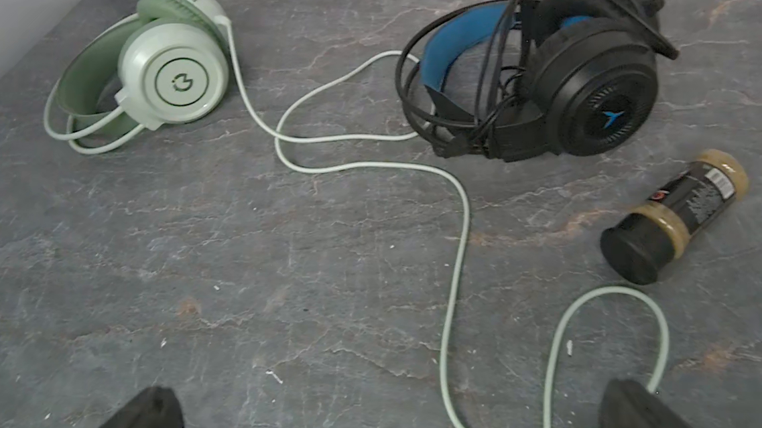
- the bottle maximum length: 4.4 inches.
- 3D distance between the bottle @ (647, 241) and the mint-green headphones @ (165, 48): 17.2 inches.
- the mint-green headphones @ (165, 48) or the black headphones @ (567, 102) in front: The black headphones.
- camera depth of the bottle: 11.4 inches.
